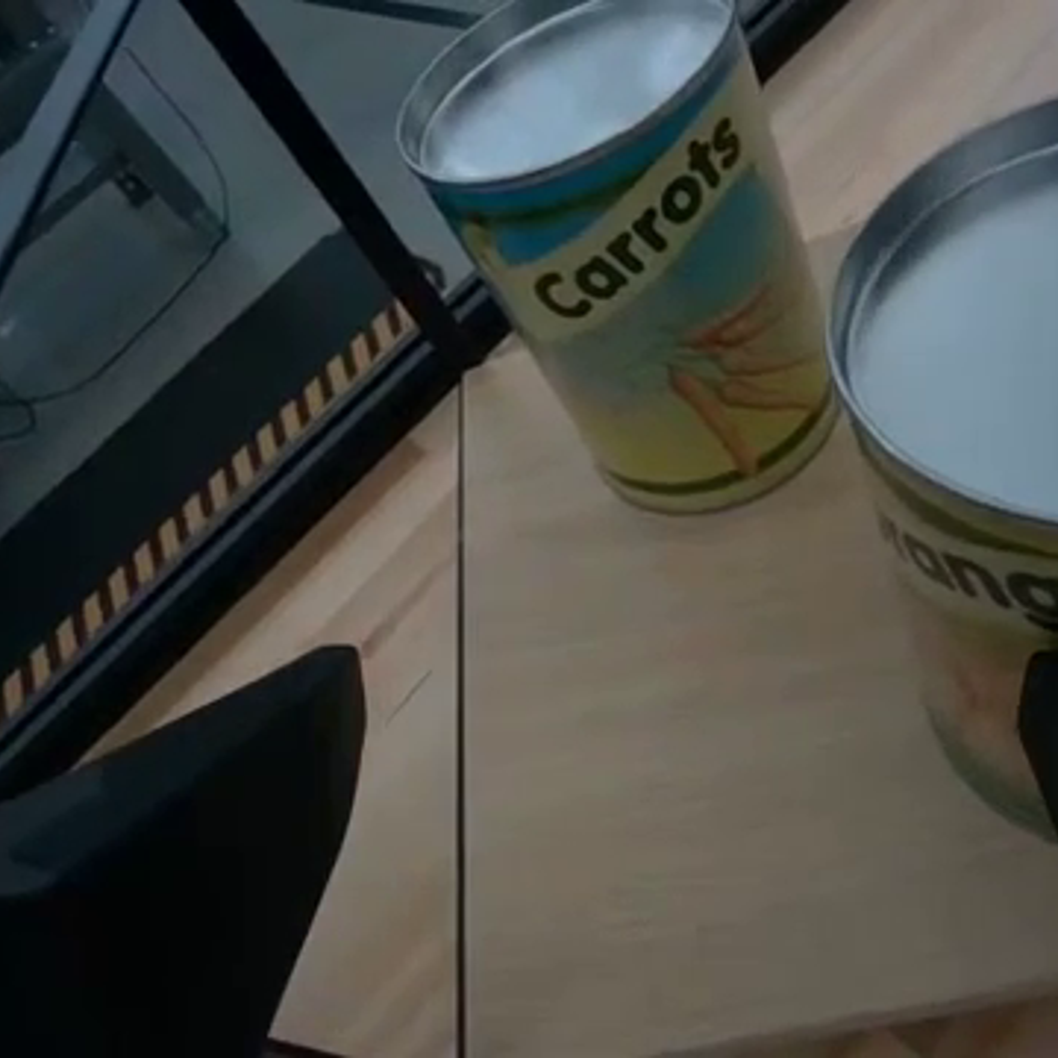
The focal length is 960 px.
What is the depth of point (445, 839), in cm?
26.1
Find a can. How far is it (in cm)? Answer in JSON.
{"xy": [583, 127], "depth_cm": 17.3}
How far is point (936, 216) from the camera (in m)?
0.123
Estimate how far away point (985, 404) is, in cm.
10.5
